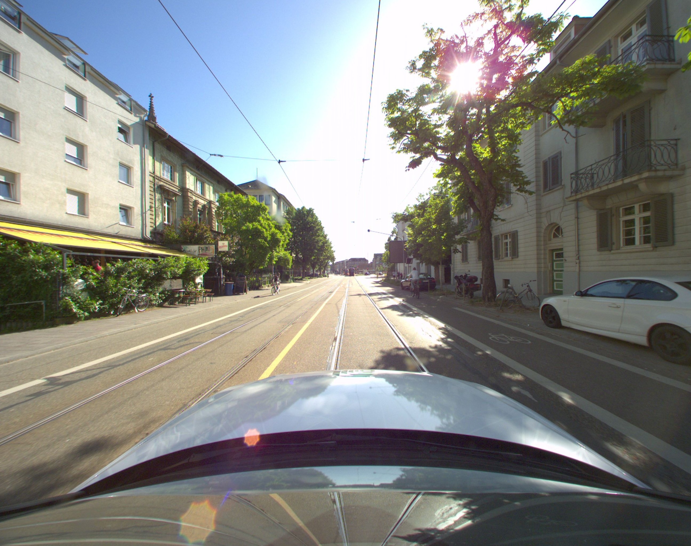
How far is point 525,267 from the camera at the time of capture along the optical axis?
15.0 meters

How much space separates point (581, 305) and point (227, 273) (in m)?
21.7

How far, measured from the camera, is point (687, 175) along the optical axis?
7.90 metres

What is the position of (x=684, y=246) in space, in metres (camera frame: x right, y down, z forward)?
(10.35, -0.75, 8.01)

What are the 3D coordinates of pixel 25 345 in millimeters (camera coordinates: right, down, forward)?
(-8077, 1820, 6423)

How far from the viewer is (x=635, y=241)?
31.2 feet

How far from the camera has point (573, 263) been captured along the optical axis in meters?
12.0

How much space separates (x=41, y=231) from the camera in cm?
1206

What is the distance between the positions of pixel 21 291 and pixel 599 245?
2151 cm

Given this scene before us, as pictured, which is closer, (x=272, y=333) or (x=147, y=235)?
(x=272, y=333)

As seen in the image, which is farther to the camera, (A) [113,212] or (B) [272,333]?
(A) [113,212]

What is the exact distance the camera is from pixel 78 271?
30.7ft

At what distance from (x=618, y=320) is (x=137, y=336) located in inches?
449

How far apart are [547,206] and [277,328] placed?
14704 mm

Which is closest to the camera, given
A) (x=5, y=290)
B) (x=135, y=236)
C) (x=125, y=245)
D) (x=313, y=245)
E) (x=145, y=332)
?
(x=145, y=332)

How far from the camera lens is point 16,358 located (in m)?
5.53

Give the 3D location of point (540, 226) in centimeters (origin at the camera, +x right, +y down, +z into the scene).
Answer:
(1023, -239, 1393)

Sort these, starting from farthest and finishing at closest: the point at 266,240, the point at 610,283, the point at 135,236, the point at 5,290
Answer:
the point at 266,240, the point at 135,236, the point at 5,290, the point at 610,283

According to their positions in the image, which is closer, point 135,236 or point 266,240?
point 135,236

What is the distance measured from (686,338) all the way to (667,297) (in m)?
0.68

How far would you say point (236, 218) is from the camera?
29947mm

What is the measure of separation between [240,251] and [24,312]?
616 inches

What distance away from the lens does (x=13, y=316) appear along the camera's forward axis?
8.81 m
